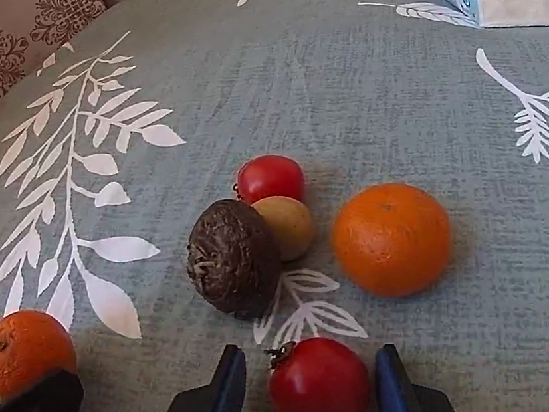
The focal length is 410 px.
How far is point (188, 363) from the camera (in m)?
0.138
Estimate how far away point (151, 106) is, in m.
0.258
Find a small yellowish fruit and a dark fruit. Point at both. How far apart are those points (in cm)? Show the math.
Small yellowish fruit: at (286, 216), depth ≈ 14.6 cm
Dark fruit: at (235, 258), depth ≈ 12.7 cm
Offset in the image plane ≈ 2.1 cm
Depth offset = 14.6 - 12.7 = 1.9 cm
Distance = √(offset in the image plane² + depth offset²) = √(2.1² + 1.9²) = 2.8 cm
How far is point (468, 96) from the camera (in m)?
0.200
